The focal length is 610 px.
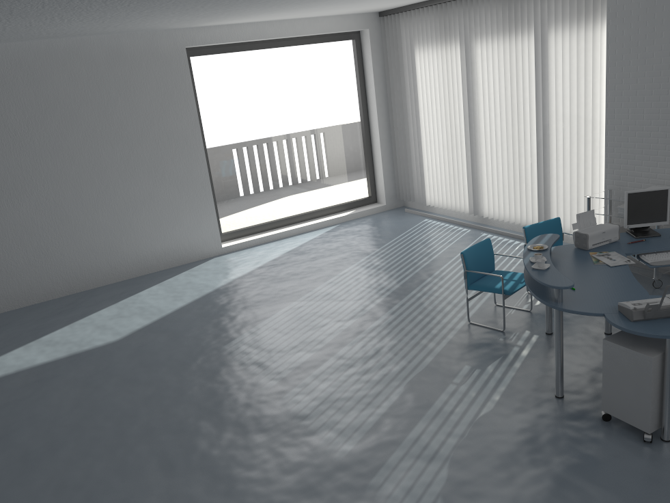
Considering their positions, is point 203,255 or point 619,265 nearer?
point 619,265

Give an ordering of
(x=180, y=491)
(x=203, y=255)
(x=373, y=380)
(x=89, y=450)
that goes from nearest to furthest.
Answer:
(x=180, y=491) < (x=89, y=450) < (x=373, y=380) < (x=203, y=255)

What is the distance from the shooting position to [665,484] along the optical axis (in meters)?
3.47

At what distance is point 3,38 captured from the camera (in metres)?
6.67

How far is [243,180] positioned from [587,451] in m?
6.75

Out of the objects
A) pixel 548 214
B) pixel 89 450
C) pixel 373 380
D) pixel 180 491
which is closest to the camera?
pixel 180 491

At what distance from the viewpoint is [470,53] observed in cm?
821

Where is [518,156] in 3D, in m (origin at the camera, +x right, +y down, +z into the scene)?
(2.40, -1.25, 7.93)

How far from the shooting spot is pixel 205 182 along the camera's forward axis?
28.7 ft

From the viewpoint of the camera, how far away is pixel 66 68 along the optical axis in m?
7.56

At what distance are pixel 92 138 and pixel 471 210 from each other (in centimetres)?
533

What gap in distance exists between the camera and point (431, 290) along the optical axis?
22.1 feet

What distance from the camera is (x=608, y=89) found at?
644cm

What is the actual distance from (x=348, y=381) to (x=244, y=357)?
1182mm

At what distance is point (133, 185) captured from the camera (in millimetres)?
8245

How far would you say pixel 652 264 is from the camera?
4.81 metres

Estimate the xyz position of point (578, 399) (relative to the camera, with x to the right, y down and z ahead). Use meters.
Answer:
(1.76, 1.07, 4.38)

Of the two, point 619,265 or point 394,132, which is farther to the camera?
point 394,132

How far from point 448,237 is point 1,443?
591 cm

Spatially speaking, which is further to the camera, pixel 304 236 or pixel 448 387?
pixel 304 236

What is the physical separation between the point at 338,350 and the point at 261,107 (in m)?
4.99

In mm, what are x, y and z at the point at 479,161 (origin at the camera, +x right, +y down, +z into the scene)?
(2033, -1267, 8537)

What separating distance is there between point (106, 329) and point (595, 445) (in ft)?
16.9
